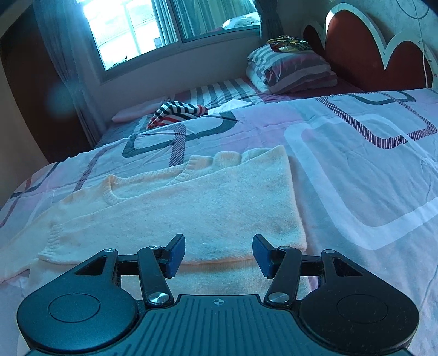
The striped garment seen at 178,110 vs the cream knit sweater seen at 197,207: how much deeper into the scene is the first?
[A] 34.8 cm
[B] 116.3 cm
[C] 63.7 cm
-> C
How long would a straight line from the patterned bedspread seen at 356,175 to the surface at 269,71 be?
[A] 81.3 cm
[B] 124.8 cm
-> B
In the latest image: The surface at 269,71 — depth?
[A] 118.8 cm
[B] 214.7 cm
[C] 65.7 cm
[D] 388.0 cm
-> A
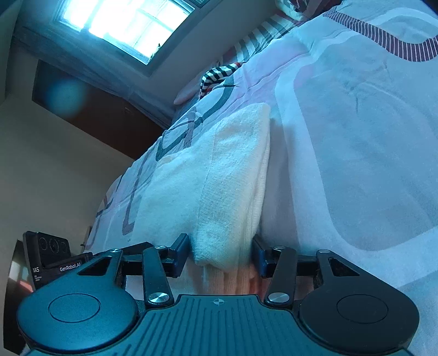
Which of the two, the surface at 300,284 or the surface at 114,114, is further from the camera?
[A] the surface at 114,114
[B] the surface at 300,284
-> A
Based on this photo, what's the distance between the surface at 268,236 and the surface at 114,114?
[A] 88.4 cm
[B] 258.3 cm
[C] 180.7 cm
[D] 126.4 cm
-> B
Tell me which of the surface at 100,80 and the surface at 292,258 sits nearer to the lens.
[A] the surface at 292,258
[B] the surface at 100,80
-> A
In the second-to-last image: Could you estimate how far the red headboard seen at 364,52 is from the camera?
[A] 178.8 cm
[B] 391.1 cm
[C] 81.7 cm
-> C
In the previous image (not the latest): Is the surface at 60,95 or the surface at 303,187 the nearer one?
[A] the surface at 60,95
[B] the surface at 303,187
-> B
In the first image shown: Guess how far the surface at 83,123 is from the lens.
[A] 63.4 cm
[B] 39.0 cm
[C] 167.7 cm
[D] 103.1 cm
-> C
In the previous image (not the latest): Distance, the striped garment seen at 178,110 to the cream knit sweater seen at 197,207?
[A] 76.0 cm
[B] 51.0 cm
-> A
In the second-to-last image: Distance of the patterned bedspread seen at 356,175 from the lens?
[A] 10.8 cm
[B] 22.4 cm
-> B
